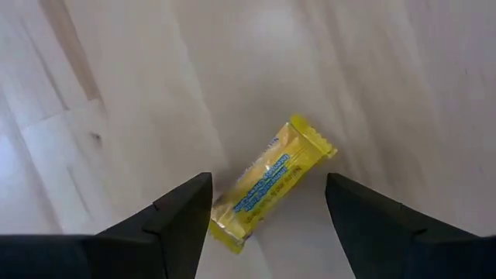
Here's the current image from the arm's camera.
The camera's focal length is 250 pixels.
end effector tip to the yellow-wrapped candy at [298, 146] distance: 2.2 centimeters
